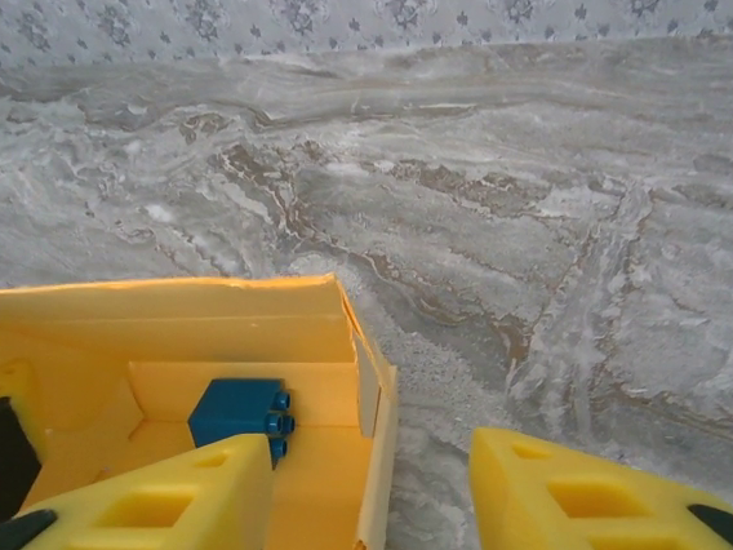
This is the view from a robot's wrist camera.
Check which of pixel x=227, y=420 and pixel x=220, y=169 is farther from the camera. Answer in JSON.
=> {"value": "pixel x=220, y=169"}
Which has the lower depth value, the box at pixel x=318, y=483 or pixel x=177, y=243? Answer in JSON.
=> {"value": "box at pixel x=318, y=483"}
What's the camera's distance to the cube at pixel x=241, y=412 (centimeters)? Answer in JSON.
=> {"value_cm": 24.3}
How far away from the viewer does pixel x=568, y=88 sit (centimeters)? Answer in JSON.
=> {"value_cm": 44.1}
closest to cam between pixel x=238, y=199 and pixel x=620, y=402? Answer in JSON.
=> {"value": "pixel x=620, y=402"}
